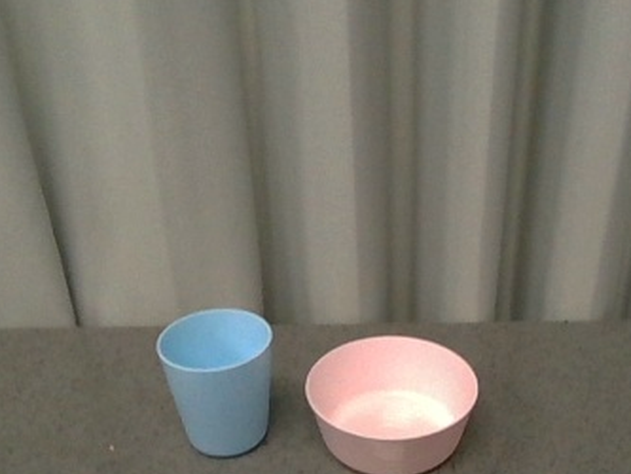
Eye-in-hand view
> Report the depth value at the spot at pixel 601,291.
Around 0.663 m.
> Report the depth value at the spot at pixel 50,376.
Around 0.622 m.
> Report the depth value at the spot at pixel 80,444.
Around 0.540 m.
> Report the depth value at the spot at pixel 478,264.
Around 0.660 m.
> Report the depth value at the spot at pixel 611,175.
Around 0.619 m.
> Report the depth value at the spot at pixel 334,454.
Around 0.504 m.
